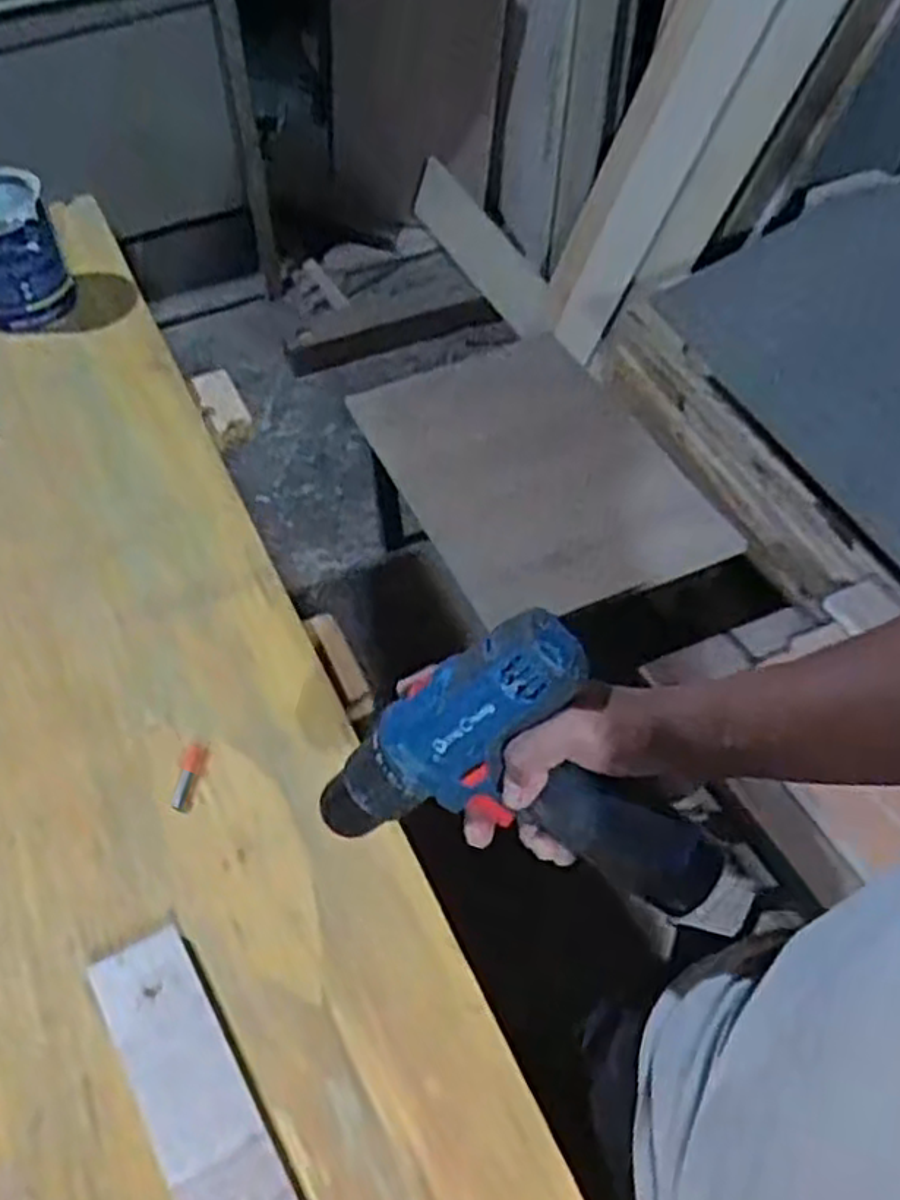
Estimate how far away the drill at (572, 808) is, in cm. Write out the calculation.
Opposite edges: (326, 785), (759, 902)
Physical span ≈ 23.9 cm
Span in pixels = √((759 - 326)² + (902 - 785)²) = 449 px
Focal length ≈ 960 px
Depth = focal length · physical span / span in pixels = 960 · 23.9 / 449 = 51.1 cm
